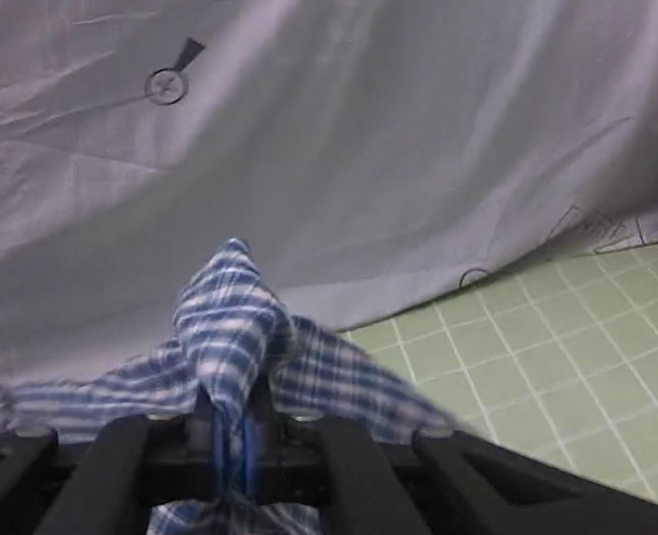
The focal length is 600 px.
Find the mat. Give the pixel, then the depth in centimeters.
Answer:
(584, 367), 38.7 centimeters

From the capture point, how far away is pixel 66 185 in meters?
0.403

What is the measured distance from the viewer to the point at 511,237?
1.519 ft

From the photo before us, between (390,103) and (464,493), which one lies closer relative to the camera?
(464,493)

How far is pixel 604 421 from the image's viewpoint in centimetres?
34.6

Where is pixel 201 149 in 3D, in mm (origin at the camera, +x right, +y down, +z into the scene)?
(-88, -82, 404)

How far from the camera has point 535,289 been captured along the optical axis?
466mm

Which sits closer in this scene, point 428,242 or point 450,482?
point 450,482

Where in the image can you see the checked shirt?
(233, 328)

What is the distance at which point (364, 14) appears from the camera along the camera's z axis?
0.370 metres

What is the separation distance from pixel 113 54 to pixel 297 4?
0.127 meters

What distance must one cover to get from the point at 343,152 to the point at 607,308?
0.235 m

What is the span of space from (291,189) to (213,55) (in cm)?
11.2

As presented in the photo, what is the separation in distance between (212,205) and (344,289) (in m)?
0.124

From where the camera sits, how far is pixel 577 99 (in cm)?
40.3

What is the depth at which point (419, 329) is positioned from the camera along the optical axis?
45.7 cm

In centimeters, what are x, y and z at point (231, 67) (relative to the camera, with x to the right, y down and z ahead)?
(-6.3, -13.3, 37.9)

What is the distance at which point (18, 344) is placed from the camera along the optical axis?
1.504 ft

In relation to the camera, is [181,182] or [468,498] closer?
[468,498]
